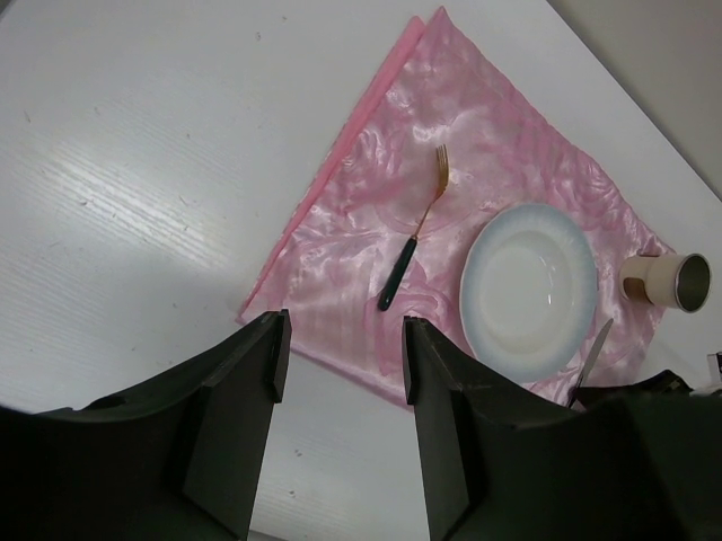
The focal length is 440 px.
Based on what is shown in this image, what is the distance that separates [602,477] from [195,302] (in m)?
0.399

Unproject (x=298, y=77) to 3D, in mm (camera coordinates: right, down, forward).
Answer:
(-60, -191, 426)

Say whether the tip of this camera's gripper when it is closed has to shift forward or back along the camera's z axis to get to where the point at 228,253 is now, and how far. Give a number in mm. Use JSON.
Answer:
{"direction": "forward", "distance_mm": 258}

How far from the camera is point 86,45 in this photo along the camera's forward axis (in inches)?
13.92

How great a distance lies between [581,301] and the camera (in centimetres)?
55.3

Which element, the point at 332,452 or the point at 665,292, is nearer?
the point at 332,452

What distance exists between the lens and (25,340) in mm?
346

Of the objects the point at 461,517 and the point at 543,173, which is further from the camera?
the point at 543,173

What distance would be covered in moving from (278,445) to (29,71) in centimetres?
38.2

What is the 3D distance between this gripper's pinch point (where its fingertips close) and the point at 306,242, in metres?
0.289

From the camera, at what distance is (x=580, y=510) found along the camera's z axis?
0.039m

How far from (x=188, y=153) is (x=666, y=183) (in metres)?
0.669

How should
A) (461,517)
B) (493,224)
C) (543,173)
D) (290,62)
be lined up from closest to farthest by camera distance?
(461,517)
(290,62)
(493,224)
(543,173)

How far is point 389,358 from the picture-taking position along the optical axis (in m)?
0.472

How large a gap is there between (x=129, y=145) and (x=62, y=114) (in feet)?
0.169

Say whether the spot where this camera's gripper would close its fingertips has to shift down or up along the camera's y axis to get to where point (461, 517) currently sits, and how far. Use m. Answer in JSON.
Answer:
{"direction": "down", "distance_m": 0.024}

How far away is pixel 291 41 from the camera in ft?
1.383

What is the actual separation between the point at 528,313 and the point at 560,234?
103 millimetres

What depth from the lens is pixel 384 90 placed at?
18.05 inches

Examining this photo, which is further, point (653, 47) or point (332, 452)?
point (653, 47)

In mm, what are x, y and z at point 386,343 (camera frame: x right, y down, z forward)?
(27, 73, 471)

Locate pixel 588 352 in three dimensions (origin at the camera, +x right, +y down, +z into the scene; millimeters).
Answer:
(312, 107, 604)

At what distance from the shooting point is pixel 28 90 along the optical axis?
1.114 ft

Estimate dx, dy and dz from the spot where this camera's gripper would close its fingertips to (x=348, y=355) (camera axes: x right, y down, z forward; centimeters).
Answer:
(-0.7, 6.6, 30.3)

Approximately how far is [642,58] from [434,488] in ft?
2.195

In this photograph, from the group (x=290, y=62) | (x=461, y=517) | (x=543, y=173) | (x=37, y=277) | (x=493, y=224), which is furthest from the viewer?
(x=543, y=173)

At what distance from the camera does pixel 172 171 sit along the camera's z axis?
0.385 metres
